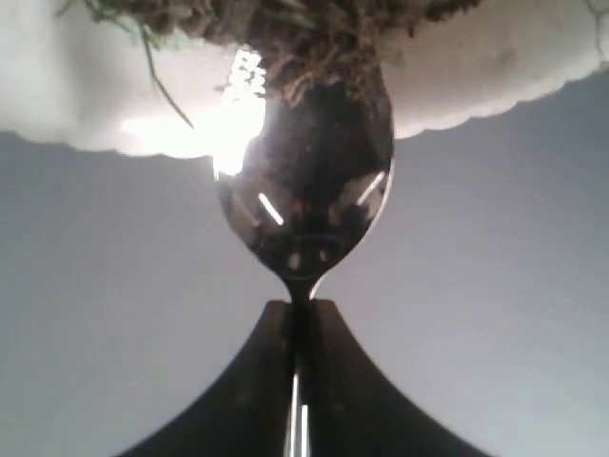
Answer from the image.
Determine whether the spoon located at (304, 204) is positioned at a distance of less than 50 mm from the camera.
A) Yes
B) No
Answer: B
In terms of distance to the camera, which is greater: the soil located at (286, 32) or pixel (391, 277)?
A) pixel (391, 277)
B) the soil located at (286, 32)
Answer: A
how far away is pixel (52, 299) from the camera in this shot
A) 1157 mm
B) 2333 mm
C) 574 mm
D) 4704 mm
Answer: C
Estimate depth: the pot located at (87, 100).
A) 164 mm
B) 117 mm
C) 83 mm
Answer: B
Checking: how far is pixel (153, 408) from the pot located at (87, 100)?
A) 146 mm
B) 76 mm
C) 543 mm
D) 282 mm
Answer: C
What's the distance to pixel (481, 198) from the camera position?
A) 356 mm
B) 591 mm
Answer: B
